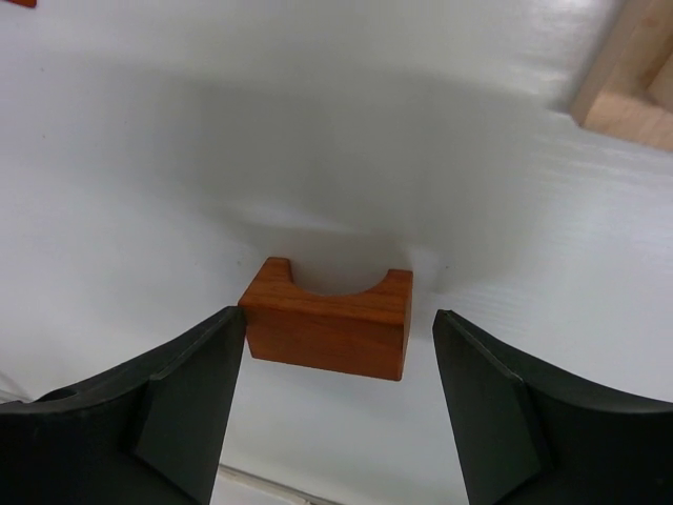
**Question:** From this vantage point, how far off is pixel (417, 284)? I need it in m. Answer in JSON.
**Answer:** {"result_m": 0.161}

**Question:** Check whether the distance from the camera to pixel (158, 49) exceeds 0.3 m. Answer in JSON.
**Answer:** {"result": false}

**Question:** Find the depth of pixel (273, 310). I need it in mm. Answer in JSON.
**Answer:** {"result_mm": 144}

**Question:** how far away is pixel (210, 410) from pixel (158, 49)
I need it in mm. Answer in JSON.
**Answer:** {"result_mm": 114}

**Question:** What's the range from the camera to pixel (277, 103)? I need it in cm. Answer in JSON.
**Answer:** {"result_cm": 13.4}

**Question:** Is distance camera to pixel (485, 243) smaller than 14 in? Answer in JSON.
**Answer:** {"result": true}

